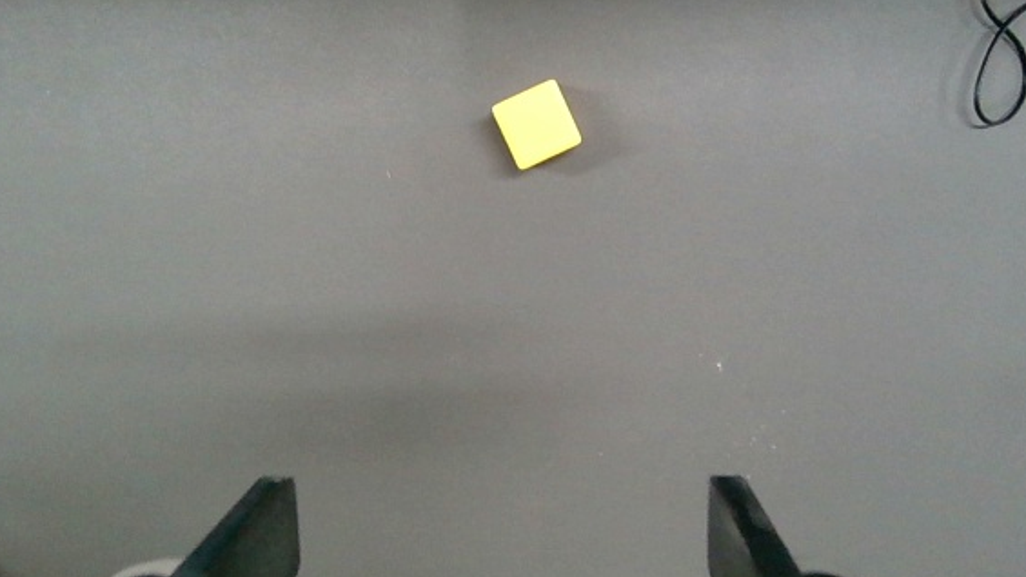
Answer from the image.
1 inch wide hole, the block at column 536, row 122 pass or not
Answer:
Nope.
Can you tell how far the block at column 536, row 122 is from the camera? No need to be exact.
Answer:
Approximately 0.50 meters.
